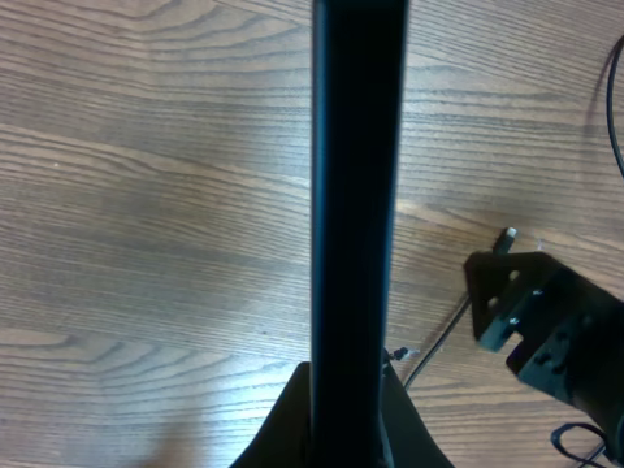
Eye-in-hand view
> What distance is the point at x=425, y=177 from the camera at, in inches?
Its depth is about 14.5 inches.
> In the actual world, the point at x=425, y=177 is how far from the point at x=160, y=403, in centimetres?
Roughly 30.7 centimetres.
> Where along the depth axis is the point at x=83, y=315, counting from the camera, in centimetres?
Somewhere near 35.6 centimetres.
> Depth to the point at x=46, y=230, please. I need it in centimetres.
Close to 34.1 centimetres.
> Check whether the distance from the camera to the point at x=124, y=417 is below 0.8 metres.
yes
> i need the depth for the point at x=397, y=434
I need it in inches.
Maybe 2.5 inches.
